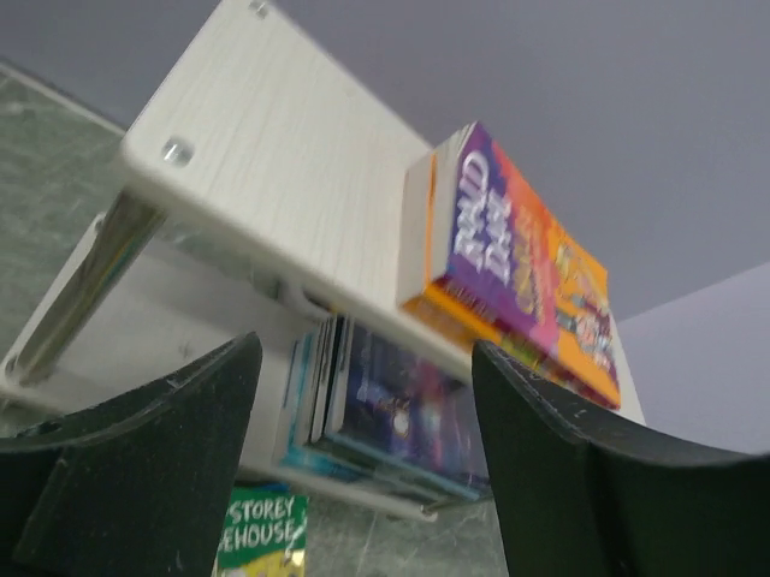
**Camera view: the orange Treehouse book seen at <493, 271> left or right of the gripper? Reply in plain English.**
From what I can see, right.

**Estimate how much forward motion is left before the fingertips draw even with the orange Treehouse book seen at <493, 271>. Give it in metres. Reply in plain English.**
Approximately 0.110 m.

